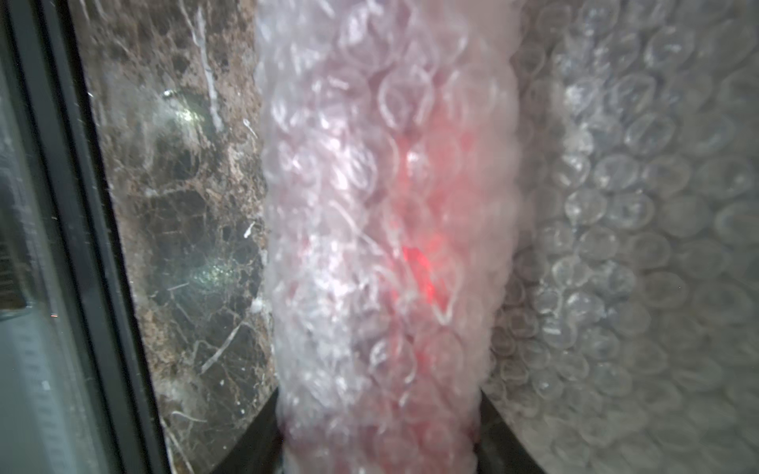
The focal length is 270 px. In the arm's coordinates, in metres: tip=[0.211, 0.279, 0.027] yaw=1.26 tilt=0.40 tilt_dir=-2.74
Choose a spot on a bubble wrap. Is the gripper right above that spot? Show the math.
Bubble wrap: at (637, 246)
Going straight down, the gripper lands at: (391, 356)
Offset right in the image ≈ 0.078 m
Offset up in the image ≈ 0.049 m
Image right, in the arm's axes = (cos(yaw), sin(yaw)) = (cos(1.26), sin(1.26)) = (0.306, 0.952)
Image up, in the arm's axes = (-sin(yaw), cos(yaw)) = (-0.952, 0.306)
Move = offset right * image right + offset up * image up = 0.078 * (0.306, 0.952) + 0.049 * (-0.952, 0.306) = (-0.023, 0.089) m
Goal = tip + move = (0.211, 0.279) + (-0.023, 0.089) = (0.188, 0.368) m
Length of the move = sqrt((-0.023)^2 + 0.089^2) = 0.092 m
Lined up (within 0.02 m)? 0.092 >= 0.02, so no
